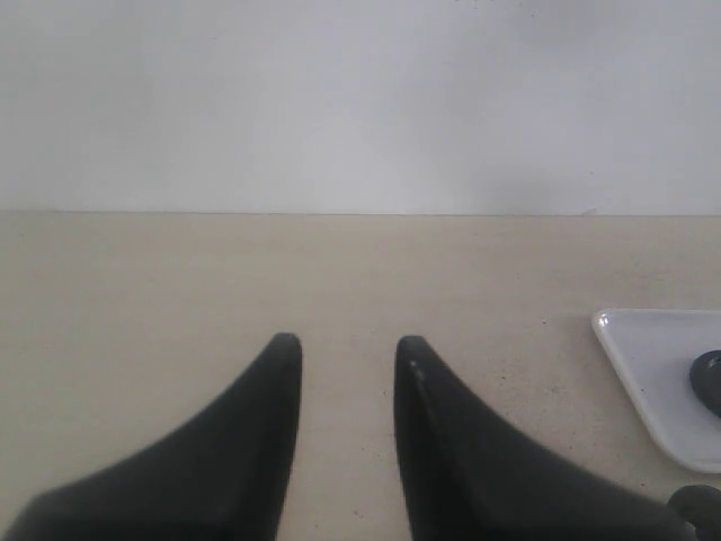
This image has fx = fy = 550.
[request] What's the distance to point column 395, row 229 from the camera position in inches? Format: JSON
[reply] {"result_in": 28.7}
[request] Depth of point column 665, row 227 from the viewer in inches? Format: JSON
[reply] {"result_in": 28.8}
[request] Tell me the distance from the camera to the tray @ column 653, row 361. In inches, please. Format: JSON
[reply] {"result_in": 20.4}
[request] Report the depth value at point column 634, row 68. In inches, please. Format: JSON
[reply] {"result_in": 25.0}
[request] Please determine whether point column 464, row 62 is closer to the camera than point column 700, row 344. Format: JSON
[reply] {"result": false}
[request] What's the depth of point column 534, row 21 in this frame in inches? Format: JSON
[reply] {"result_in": 23.9}
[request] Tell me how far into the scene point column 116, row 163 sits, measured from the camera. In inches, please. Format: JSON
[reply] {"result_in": 28.3}
